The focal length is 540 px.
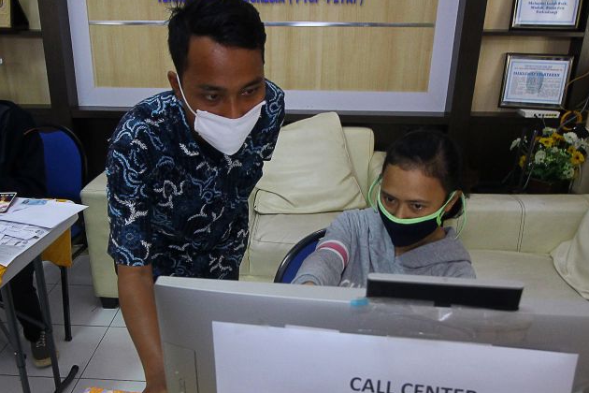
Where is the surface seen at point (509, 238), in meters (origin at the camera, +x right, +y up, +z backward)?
(0.99, -0.20, -2.62)

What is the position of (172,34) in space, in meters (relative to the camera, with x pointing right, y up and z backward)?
(-0.25, 0.33, -1.10)

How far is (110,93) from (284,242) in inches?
60.2

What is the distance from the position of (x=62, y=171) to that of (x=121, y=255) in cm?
166

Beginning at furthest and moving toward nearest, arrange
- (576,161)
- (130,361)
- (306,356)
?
(576,161) → (130,361) → (306,356)

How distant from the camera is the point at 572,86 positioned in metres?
3.12

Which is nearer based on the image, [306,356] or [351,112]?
[306,356]

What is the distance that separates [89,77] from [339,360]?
3.13m

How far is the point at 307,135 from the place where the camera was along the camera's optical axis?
3.00 meters

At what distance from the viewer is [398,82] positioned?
10.6 ft

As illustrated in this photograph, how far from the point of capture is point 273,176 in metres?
2.93

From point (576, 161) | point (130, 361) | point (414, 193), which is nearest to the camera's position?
point (414, 193)

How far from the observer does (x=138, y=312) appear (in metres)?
1.01

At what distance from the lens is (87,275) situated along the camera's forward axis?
3.15m

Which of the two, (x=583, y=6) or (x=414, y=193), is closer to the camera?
(x=414, y=193)

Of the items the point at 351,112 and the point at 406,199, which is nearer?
the point at 406,199

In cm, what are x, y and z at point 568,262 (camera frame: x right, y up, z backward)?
(117, -29, -243)

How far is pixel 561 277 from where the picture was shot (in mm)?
2421

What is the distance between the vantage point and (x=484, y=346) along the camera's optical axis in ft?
1.54

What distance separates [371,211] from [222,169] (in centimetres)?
43

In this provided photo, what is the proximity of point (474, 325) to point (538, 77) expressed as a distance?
2.95 m

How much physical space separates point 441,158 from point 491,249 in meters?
1.48

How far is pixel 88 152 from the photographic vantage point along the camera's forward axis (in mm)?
3356
